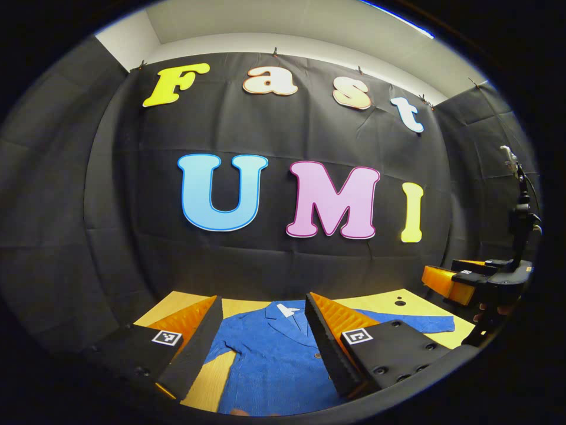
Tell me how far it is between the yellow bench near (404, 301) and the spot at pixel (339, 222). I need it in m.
0.533
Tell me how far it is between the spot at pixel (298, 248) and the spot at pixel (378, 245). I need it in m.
0.348
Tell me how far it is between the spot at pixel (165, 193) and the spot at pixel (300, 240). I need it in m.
0.565
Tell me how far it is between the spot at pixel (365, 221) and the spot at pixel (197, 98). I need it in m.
0.948
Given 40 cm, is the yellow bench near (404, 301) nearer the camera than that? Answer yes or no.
no
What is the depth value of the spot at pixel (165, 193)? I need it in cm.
63.4
